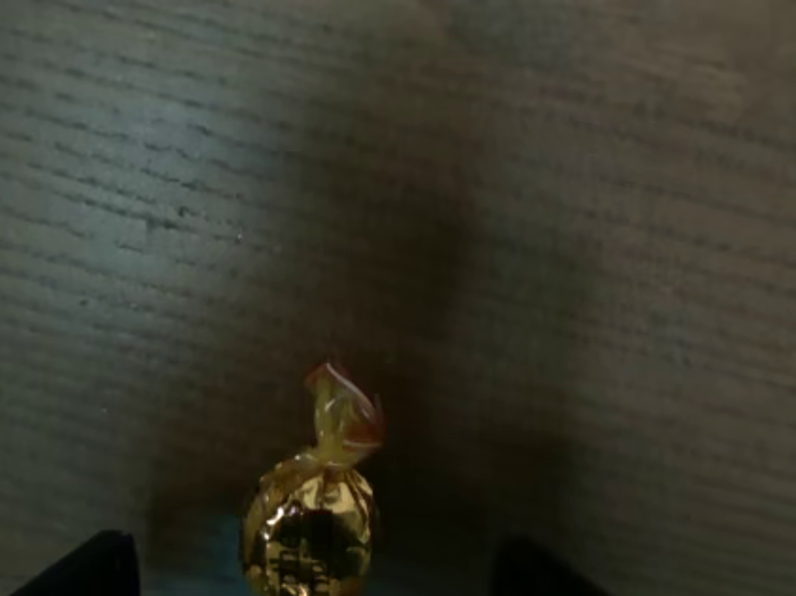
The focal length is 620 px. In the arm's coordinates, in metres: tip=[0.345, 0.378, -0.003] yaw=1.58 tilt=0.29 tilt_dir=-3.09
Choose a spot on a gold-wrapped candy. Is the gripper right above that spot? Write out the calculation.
Gold-wrapped candy: at (311, 536)
Where the gripper would land: (325, 536)
Gap right in the picture: about -0.002 m
Gap up in the picture: about 0.007 m
Picture right, in the arm's axes = (cos(yaw), sin(yaw)) = (cos(1.58), sin(1.58)) = (-0.009, 1.000)
Picture up, in the arm's axes = (-sin(yaw), cos(yaw)) = (-1.000, -0.009)
Move = gap right * picture right + gap up * picture up = -0.002 * (-0.009, 1.000) + 0.007 * (-1.000, -0.009) = (-0.007, -0.002) m
New position = tip + move = (0.345, 0.378) + (-0.007, -0.002) = (0.338, 0.376) m
Distance to move = sqrt((-0.007)^2 + (-0.002)^2) = 0.007 m
Lined up (within 0.02 m)? 0.007 < 0.02, so yes
